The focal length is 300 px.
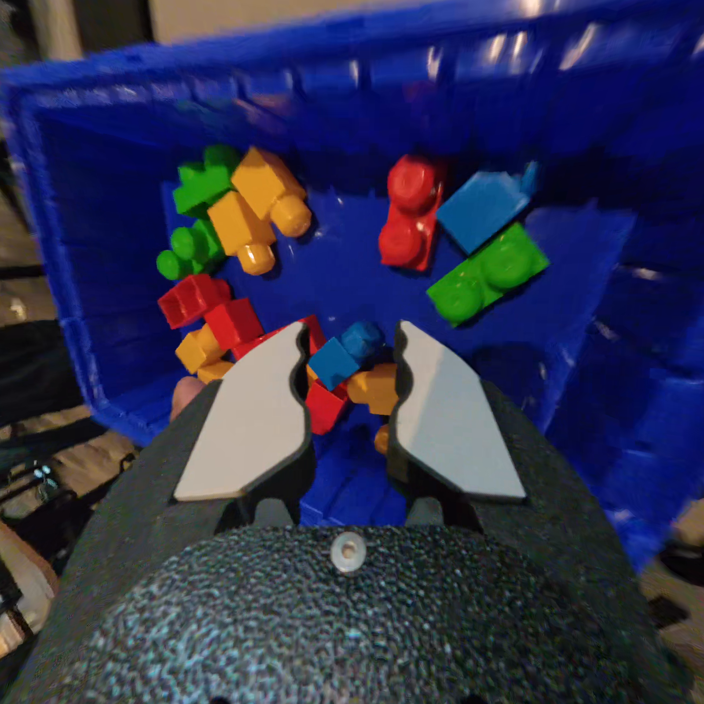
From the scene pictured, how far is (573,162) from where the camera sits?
0.532 ft

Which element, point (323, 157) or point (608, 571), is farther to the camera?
point (323, 157)

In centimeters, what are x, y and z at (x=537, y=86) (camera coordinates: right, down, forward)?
(6.6, -9.5, 10.5)

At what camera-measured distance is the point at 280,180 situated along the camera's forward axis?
0.208 m

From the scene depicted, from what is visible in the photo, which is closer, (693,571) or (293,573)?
(293,573)

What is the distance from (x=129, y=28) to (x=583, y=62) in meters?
0.371

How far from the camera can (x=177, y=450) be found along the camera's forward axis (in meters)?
0.070

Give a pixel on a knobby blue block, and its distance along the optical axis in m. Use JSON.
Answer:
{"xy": [344, 360], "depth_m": 0.224}

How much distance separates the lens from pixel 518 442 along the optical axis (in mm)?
72

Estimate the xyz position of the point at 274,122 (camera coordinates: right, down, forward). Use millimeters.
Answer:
(-45, -133, 172)

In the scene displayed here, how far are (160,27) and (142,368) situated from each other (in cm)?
30.7

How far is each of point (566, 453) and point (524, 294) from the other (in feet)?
0.324

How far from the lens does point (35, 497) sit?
352.2 centimetres

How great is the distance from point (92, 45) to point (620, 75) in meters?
0.434

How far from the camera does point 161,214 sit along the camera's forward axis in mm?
301

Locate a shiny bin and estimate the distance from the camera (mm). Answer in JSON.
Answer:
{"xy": [114, 160], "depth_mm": 256}

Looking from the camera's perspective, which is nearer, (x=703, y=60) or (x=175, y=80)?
(x=703, y=60)

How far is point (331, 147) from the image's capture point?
0.207 meters

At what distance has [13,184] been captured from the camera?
1.568 m
